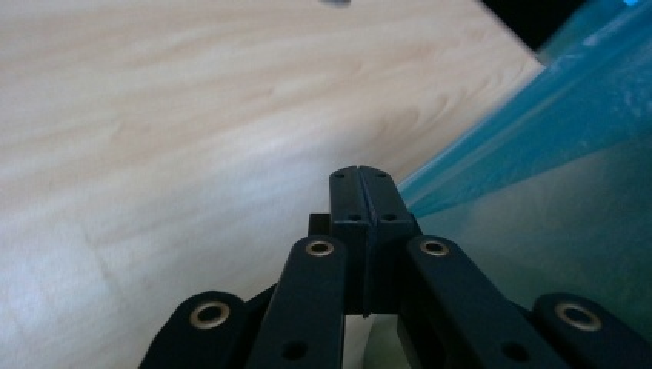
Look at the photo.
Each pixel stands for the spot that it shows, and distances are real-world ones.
| point-to-point distance point <237, 69>–point <157, 219> | 0.13 meters |
| measured distance point <265, 54> to point <297, 217> | 0.14 meters |
| camera-to-point <265, 54> distance | 0.27 meters |
| distance camera to point <248, 180> | 0.21 meters |
| point <157, 262> distance to camera | 0.17 meters |
| camera depth of point <109, 77> | 0.21 meters |
| depth reading for point <237, 69> | 0.25 meters |
| point <157, 219> camera distance | 0.18 meters |
